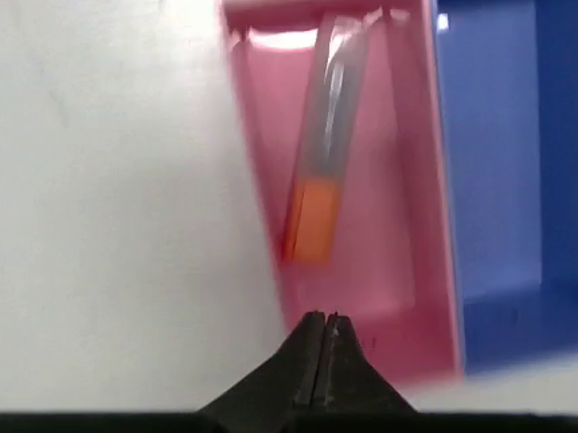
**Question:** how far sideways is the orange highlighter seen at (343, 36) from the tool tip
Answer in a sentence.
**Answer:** That's 0.3 centimeters right.

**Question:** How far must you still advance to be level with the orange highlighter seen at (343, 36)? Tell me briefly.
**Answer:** Around 14.8 centimeters to go.

